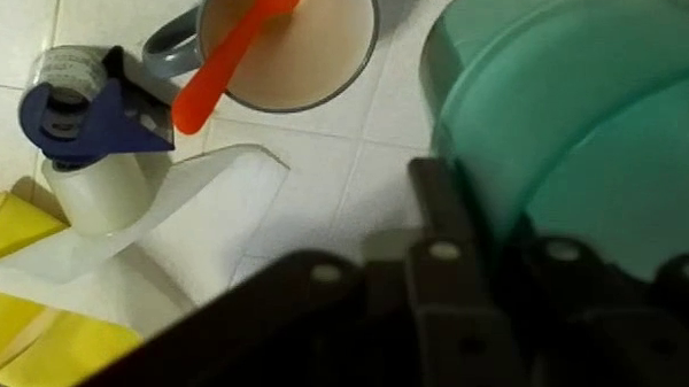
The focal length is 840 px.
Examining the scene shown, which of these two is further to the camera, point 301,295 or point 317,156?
point 317,156

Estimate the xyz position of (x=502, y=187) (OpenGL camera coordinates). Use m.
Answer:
(0.027, 0.001, -0.147)

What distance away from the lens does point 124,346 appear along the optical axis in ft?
1.985

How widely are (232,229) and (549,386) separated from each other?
0.503 meters

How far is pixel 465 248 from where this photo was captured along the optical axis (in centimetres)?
13.2

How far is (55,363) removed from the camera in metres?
0.594

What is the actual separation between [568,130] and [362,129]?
1.521ft

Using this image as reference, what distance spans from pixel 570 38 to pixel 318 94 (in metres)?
0.316

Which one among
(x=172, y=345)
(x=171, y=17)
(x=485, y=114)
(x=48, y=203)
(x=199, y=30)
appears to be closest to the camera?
(x=172, y=345)

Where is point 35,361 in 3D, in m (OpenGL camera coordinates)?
(-0.215, -0.116, -0.585)

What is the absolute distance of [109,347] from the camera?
603 mm

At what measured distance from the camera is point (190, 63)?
1.468 feet

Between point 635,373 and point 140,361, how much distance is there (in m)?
0.057

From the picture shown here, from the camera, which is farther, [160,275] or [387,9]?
[160,275]

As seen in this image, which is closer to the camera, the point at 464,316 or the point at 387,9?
the point at 464,316

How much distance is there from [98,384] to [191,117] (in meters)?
0.331

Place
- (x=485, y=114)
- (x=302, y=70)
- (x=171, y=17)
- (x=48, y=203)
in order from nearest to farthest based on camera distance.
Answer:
(x=485, y=114) < (x=302, y=70) < (x=171, y=17) < (x=48, y=203)

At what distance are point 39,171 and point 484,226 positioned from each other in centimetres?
46.7

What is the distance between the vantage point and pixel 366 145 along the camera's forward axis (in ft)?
1.992

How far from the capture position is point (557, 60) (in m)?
0.155

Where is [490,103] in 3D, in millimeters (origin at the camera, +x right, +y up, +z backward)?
(28, 17, -163)

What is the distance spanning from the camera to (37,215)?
0.549m

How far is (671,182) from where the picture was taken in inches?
8.07
